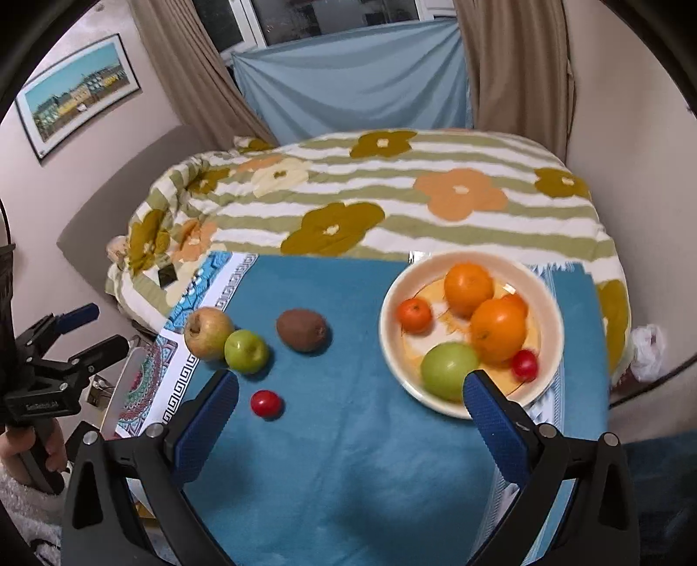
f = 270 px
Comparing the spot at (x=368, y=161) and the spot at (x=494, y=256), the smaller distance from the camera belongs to the spot at (x=494, y=256).
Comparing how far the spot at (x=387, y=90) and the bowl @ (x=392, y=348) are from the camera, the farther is the spot at (x=387, y=90).
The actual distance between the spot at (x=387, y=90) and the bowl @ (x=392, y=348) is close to 56.7 in.
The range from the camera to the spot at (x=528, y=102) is 32.1 in.
